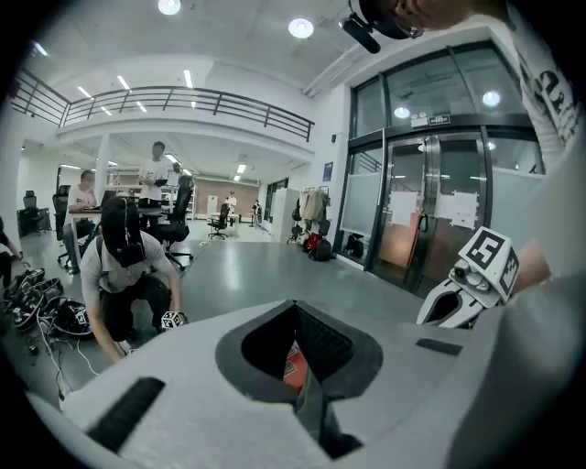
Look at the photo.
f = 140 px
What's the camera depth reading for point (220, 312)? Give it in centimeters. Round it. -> Approximately 102 cm.
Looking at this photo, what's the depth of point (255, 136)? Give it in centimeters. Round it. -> Its depth is about 290 cm.
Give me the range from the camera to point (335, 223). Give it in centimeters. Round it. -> About 324 cm from the camera.
